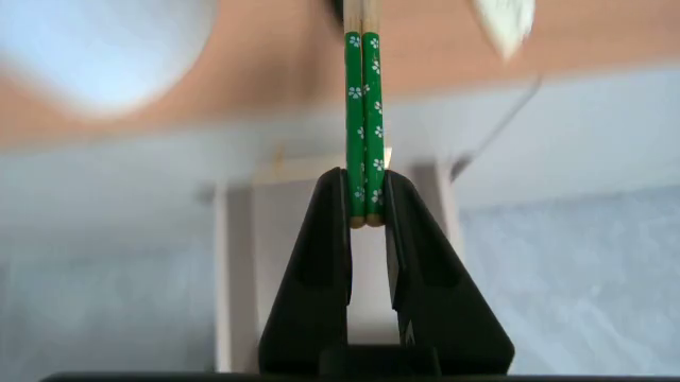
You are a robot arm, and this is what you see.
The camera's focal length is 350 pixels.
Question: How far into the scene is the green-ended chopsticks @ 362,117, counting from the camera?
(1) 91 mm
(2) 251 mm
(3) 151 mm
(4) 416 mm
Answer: 3

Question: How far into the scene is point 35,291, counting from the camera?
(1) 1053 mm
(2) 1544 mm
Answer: 1

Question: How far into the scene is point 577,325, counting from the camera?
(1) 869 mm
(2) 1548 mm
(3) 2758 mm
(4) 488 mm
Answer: 1

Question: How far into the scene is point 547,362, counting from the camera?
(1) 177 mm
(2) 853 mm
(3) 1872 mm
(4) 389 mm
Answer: 2

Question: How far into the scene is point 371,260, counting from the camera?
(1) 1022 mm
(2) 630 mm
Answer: 2

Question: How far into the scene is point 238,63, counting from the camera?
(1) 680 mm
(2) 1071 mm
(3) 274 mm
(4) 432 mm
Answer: 3

